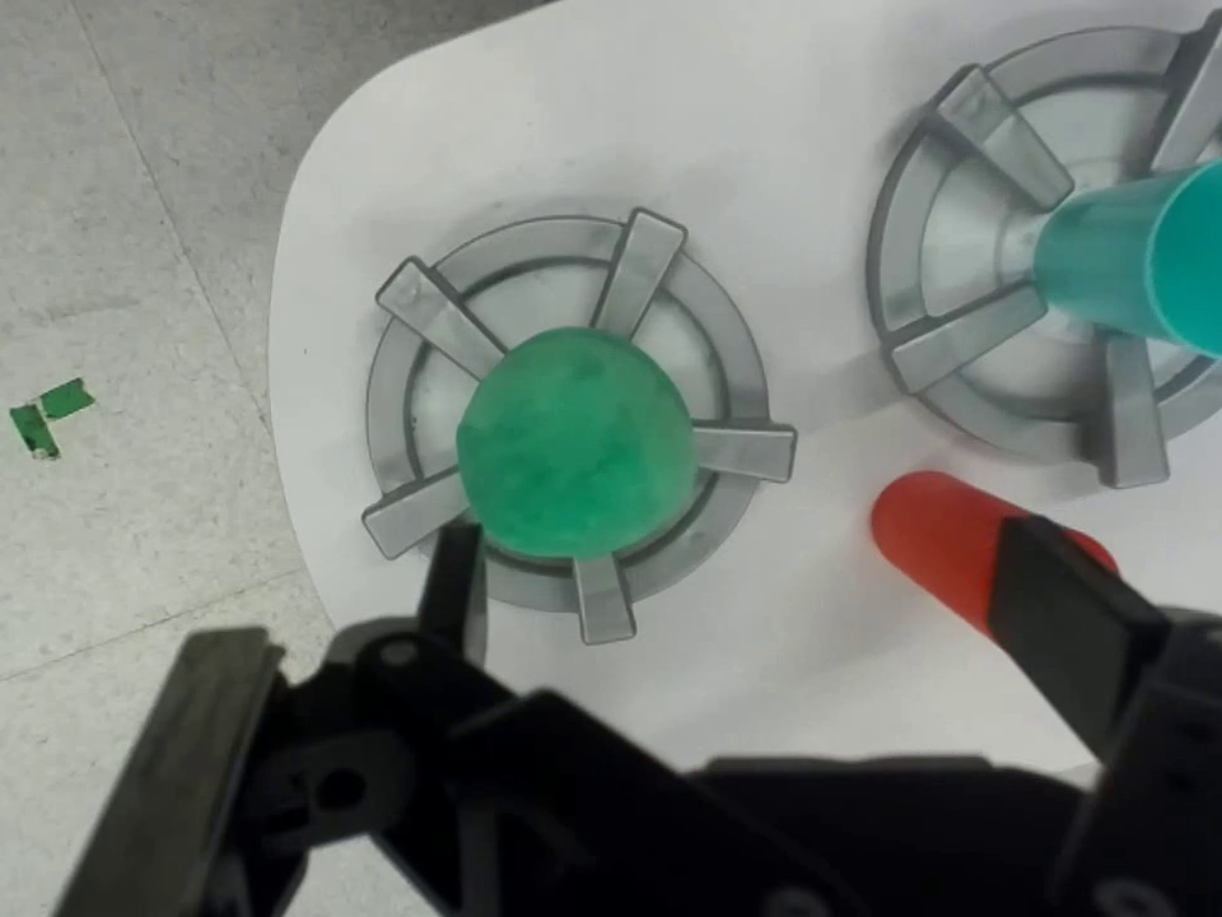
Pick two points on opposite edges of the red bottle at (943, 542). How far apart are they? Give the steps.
Physical size ~ 3.3 cm
Endpoints: (922, 587), (970, 487)
Size in the image = sqrt((970 - 922)**2 + (587 - 487)**2) = 111 px
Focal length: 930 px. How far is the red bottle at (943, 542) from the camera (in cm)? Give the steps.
Distance = focal length * physical size / size in the image = 930 * 3.3 / 111 = 27.6 cm
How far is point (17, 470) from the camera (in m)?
0.804
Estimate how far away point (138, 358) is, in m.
0.781
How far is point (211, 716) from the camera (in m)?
0.101
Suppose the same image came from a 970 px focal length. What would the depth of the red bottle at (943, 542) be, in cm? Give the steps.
Distance = focal length * physical size / size in the image = 970 * 3.3 / 111 = 28.8 cm
